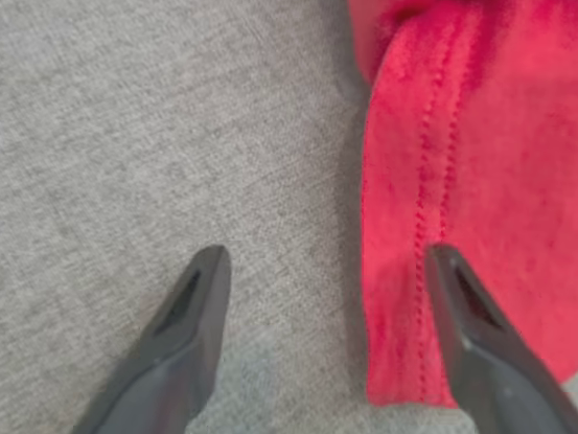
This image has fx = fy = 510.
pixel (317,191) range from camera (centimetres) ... 13.3
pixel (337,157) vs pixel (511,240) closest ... pixel (511,240)
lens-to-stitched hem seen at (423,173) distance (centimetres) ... 11.6
